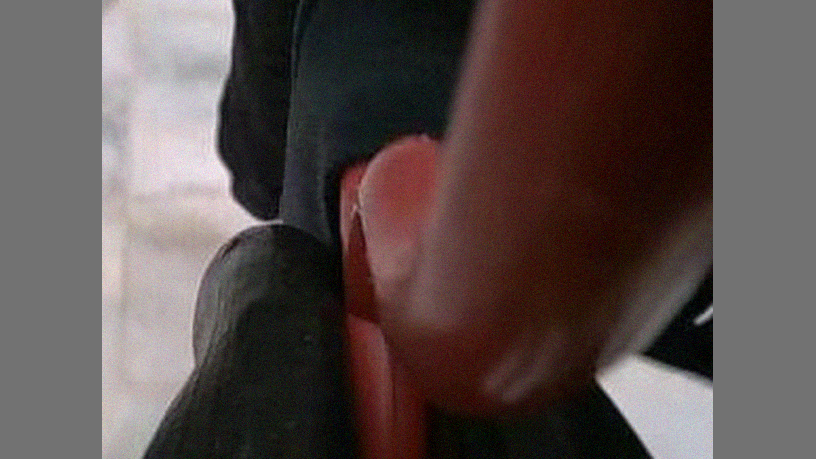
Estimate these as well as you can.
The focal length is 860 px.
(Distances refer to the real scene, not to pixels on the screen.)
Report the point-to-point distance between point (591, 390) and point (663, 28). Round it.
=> 3 cm
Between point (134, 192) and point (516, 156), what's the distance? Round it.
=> 86 cm
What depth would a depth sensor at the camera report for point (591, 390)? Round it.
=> 8 cm
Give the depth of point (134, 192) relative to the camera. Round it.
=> 88 cm
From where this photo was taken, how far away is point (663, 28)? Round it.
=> 6 cm
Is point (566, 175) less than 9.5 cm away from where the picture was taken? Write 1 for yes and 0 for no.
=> 1
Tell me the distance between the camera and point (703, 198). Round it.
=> 7 cm
